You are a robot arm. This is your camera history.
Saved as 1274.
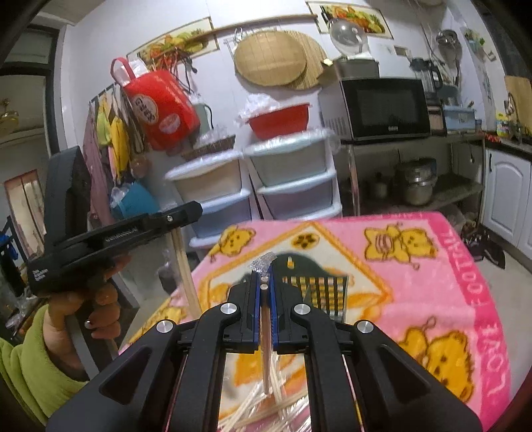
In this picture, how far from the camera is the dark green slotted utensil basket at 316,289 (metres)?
0.296 m
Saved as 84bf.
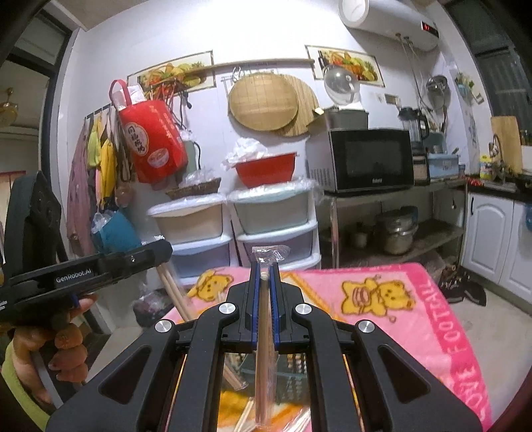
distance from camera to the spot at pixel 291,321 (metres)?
0.074 m
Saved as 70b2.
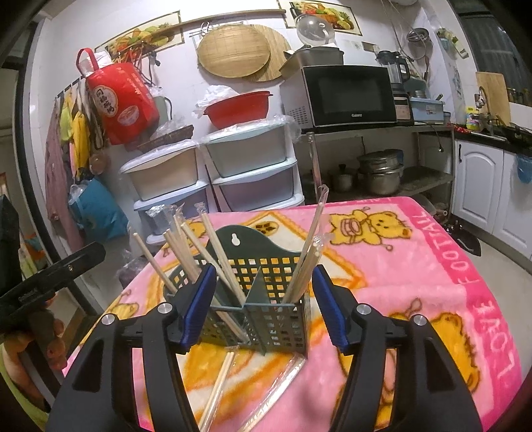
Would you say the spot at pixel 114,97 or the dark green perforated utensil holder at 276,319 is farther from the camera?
the spot at pixel 114,97
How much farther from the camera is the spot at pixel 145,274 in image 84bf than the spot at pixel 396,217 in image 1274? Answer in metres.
0.532 m
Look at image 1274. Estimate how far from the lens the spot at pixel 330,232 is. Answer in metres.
0.610 m
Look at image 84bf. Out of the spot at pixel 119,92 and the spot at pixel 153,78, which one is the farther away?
the spot at pixel 153,78
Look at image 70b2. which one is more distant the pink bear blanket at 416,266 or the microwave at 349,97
the microwave
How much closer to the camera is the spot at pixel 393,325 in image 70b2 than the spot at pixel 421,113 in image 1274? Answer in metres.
0.512 m
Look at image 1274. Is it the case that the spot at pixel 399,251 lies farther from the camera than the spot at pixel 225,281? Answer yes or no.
no
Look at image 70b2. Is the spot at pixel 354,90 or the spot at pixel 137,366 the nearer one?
the spot at pixel 137,366
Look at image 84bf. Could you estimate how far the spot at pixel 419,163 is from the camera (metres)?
0.811 m
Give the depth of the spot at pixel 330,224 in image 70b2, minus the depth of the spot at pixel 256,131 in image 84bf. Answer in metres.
-0.532 m
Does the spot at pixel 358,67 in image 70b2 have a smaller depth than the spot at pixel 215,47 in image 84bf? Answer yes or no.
yes
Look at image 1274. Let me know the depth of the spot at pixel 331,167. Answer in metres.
0.798 m
